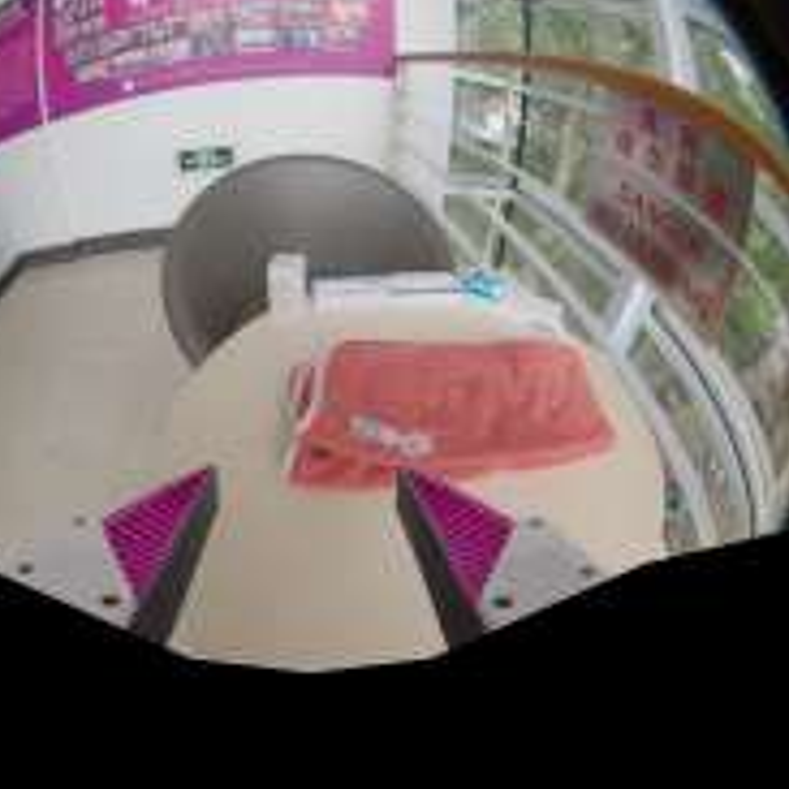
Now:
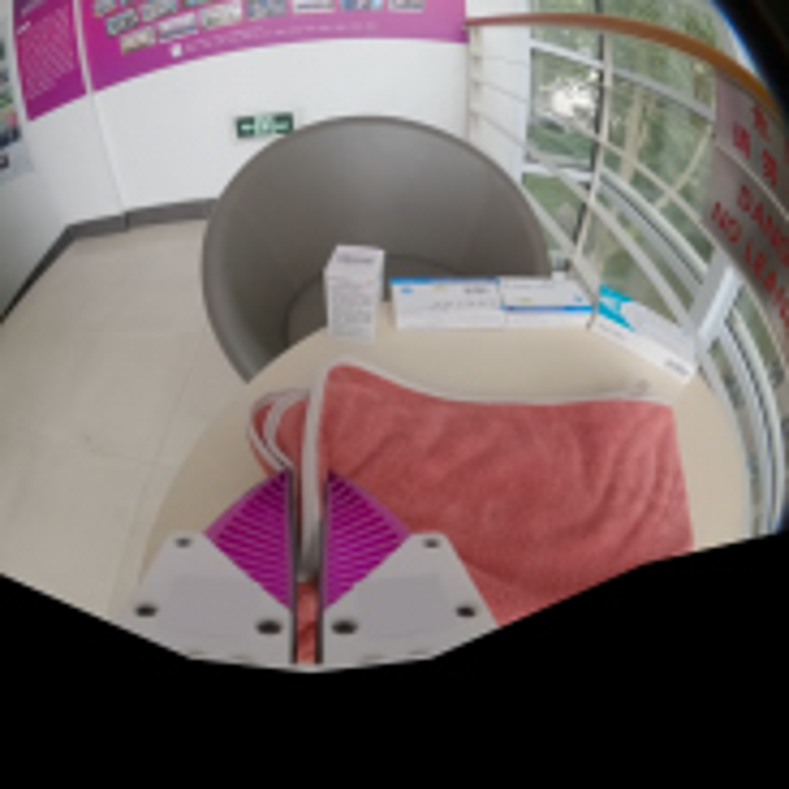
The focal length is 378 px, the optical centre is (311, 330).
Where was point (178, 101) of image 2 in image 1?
[127, 135]
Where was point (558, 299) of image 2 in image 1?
[435, 284]
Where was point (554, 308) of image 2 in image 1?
[431, 291]
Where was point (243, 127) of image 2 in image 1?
[186, 160]
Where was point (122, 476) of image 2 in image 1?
[89, 482]
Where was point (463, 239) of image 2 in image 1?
[380, 256]
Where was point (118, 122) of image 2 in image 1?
[71, 154]
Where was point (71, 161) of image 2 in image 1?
[24, 190]
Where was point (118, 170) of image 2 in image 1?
[68, 200]
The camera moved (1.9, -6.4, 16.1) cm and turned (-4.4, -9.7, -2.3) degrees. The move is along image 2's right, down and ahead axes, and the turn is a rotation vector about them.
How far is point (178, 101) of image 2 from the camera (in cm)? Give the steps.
Same point in image 1: (127, 135)
Lens distortion: too large to triangulate
Estimated depth ≈ 182.1 cm
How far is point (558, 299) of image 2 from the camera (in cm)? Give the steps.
Same point in image 1: (435, 284)
Lens distortion: too large to triangulate
Estimated depth ≈ 32.8 cm
